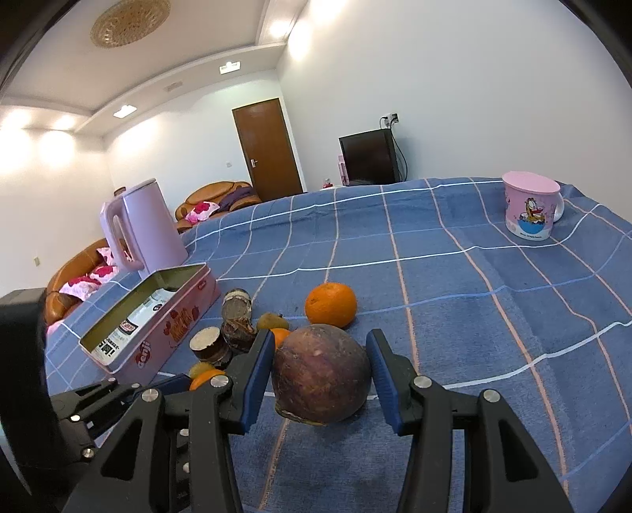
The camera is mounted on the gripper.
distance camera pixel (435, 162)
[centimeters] Maybe 126.2 centimeters.
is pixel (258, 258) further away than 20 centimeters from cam Yes
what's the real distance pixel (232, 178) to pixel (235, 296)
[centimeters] I'd say 429.4 centimeters.
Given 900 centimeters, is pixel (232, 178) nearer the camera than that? Yes
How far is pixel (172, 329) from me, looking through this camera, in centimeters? Depth: 23.7 centimeters.
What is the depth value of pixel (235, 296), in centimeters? The camera is 24.9 centimeters from pixel (235, 296).
